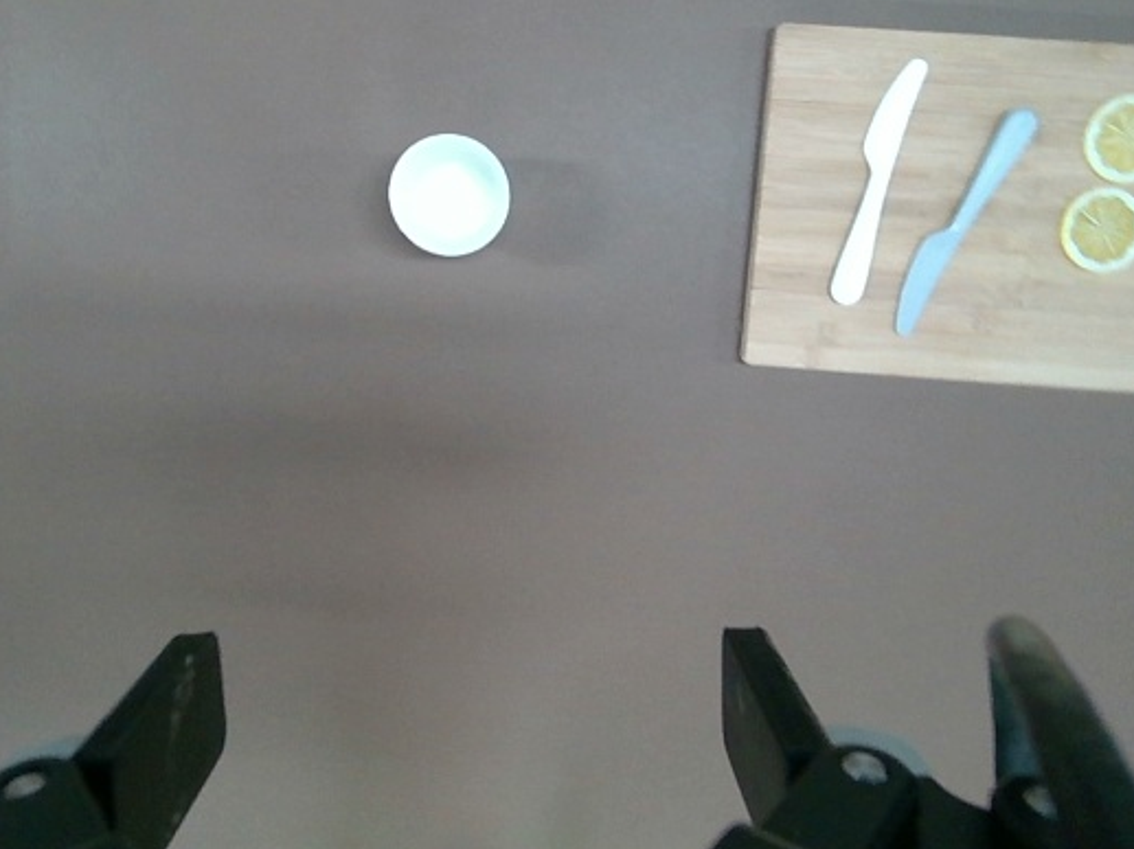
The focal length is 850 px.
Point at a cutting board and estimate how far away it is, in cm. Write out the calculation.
Location: (1016, 317)
Opposite edges: (978, 379), (1000, 38)
Size in the image = √((1000 - 978)² + (379 - 38)²) = 342 px
Physical size ≈ 23.7 cm
Depth = focal length × physical size / size in the image = 850 × 23.7 / 342 = 58.9 cm
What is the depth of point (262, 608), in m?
0.664
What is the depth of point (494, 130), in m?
0.606
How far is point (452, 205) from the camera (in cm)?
56.1
